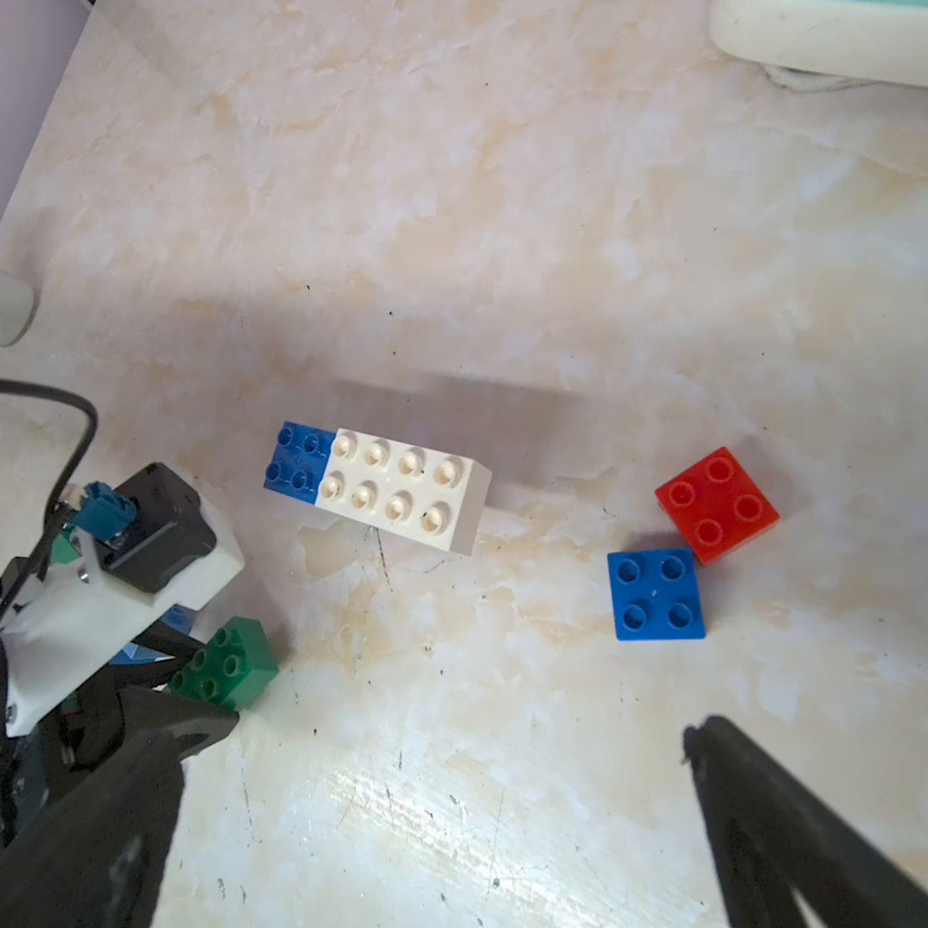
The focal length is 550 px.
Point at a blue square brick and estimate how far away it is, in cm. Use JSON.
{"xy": [648, 575], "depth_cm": 22.1}
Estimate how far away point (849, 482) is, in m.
0.219
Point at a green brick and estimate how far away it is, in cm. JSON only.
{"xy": [233, 668], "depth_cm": 28.6}
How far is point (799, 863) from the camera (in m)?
0.070
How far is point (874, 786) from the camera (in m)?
0.191
